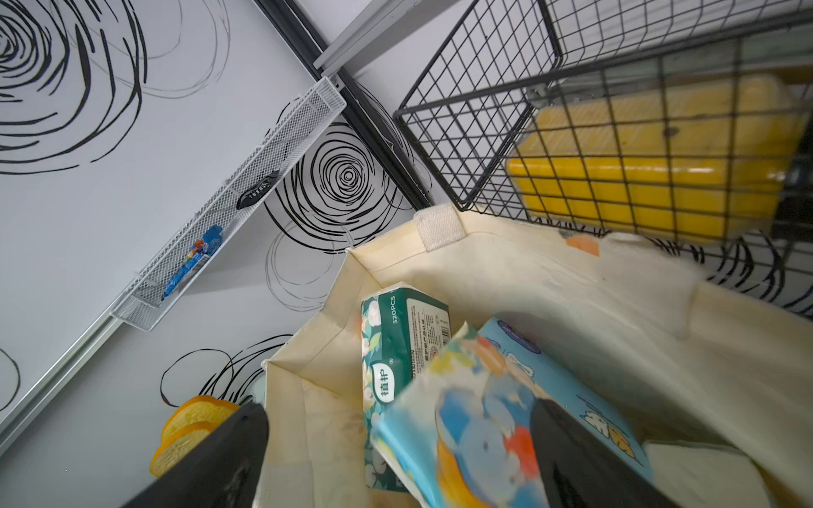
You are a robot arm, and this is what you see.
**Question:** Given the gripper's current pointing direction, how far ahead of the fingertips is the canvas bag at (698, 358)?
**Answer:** Still 0.030 metres.

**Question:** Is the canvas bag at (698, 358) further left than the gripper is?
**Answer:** No.

